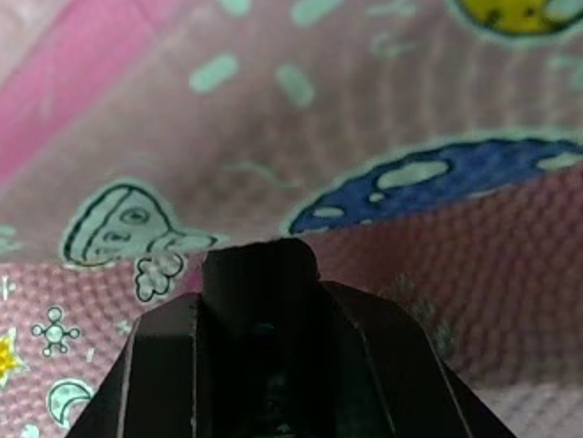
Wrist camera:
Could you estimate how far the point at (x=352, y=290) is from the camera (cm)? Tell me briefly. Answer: The depth is 9.2 cm.
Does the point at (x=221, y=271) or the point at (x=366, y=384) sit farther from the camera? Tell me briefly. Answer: the point at (x=221, y=271)
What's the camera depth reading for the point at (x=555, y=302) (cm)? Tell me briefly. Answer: The point at (x=555, y=302) sits about 8.5 cm away.
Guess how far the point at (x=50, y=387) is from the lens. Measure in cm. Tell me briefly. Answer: Close to 10.5 cm.
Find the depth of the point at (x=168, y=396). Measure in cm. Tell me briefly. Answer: Estimated at 6.8 cm.
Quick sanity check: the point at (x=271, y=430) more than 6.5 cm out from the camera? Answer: yep
